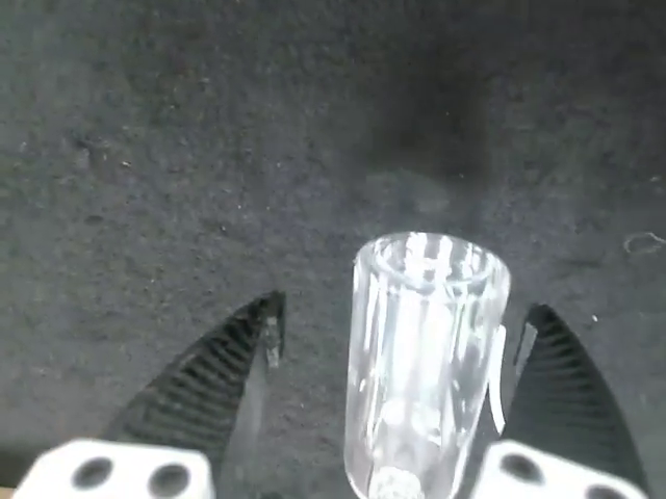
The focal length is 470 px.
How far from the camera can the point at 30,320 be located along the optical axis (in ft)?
0.620

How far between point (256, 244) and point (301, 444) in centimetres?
9.5

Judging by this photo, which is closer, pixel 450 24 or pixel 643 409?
pixel 450 24

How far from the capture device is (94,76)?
0.139 m

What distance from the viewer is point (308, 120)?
135 mm

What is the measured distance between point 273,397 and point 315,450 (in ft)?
0.107

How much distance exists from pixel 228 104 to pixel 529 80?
0.269ft

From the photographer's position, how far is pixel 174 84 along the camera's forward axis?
0.136 meters

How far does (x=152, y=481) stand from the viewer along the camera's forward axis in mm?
74

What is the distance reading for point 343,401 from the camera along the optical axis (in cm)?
18.5

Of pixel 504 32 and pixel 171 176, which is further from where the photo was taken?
pixel 171 176

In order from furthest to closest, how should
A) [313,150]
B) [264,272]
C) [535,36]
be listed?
1. [264,272]
2. [313,150]
3. [535,36]

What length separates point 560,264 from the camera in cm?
14.5

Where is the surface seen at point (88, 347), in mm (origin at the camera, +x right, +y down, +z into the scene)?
(-96, 42, 191)

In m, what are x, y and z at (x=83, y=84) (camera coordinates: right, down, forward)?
(-0.072, -0.047, 0.140)

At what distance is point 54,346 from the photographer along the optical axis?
19.4 cm
